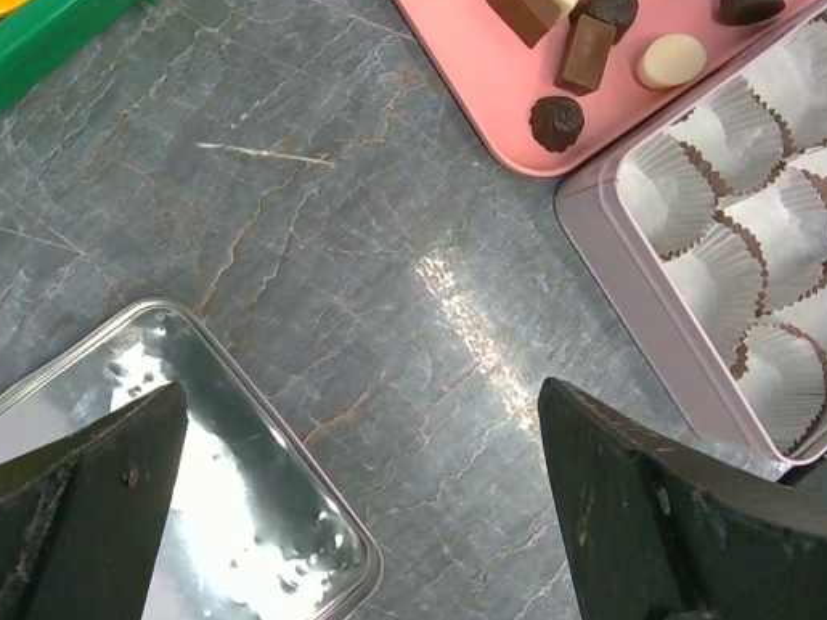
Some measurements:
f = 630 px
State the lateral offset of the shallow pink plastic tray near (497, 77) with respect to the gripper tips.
Right by 7.0 centimetres
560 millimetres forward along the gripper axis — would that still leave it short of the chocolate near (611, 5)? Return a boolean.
False
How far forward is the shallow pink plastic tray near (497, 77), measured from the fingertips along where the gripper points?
22.9 centimetres
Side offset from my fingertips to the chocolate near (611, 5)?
Right by 13.0 centimetres
